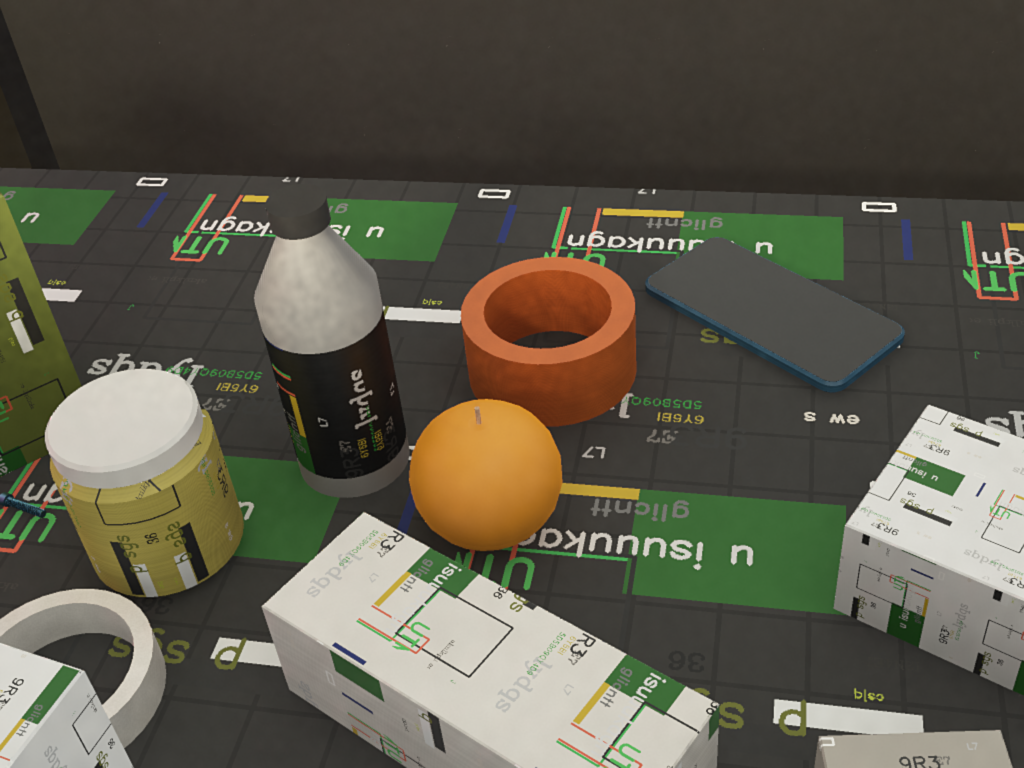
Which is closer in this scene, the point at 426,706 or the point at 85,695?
the point at 85,695

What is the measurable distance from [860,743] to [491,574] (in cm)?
22.1

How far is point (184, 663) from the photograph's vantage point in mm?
621

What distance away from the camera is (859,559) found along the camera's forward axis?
22.84 inches

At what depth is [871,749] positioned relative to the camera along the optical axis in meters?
0.485

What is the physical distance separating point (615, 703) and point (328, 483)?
0.248 meters

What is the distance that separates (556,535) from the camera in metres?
0.664

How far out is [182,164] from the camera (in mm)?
1325

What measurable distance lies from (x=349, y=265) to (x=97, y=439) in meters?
0.149

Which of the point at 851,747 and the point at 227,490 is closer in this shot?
the point at 851,747

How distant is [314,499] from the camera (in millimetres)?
700

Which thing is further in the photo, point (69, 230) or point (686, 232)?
point (69, 230)

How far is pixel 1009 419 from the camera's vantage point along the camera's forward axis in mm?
702

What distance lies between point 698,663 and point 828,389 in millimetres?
209

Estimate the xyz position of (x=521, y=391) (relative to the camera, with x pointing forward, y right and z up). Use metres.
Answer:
(0.715, 0.005, -0.004)

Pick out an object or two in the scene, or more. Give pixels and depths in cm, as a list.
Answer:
- phone [776,313]: 77.8 cm
- jar [144,482]: 60.3 cm

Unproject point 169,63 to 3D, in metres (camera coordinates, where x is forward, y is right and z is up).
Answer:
(1.245, -0.342, 0.320)

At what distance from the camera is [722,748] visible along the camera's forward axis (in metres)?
0.560
